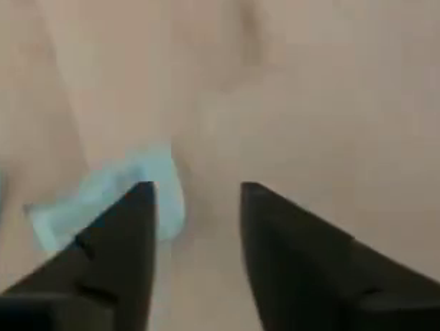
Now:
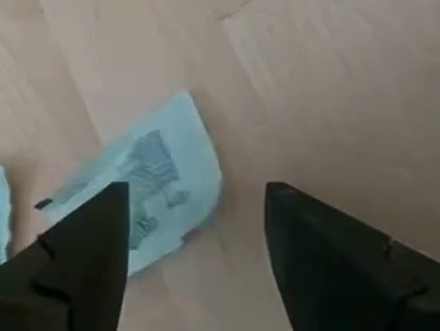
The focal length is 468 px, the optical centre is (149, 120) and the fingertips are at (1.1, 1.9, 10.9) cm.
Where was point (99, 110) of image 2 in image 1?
[93, 141]
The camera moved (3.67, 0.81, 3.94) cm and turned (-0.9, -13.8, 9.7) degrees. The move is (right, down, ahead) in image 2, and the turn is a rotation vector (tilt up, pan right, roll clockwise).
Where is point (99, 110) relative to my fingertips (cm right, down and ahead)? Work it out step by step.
Same point in image 1: (93, 141)
Lens distortion: small
Without the rotation = (93, 141) rotated by (0.9, 13.8, -9.7) degrees = (209, 133)
Shift in x = 209 - 99 = 110 px
Pixels from centre = 209 - 149 = 60 px
Depth = (focal length * move right - pixels from centre * move ahead) / shift = (468 * 3.67 - 60 * 3.94) / 110 = (1717.56 - 236.4) / 110 = 1481.16 / 110 = 13.5 cm
Right of the camera = (x - centre x) * depth / focal length = (99 - 149) * 13.5 / 468 = -1.4 cm
Down from the camera = (y - centre y) * depth / focal length = (110 - 120) * 13.5 / 468 = -0.3 cm
Offset = (right, down, depth) - fingertips = (-1.4, -0.3, 13.5) - (1.1, 1.9, 10.9) = (-2.5, -2.2, 2.6) cm
Between the fingers? no
